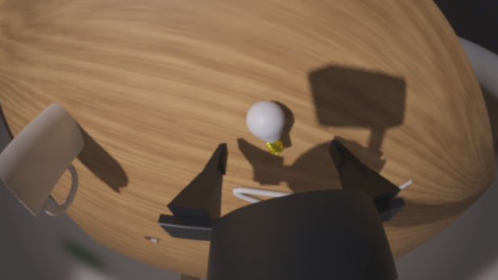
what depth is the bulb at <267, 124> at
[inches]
Its depth is about 4.1 in.
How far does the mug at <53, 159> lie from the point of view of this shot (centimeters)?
Estimated at 10.4 cm.
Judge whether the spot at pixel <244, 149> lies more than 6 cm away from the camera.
yes
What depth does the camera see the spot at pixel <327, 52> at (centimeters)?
Looks like 9.7 cm.
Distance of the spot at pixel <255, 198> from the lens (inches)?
Roughly 7.5 in.
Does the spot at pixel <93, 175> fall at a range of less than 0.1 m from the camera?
no
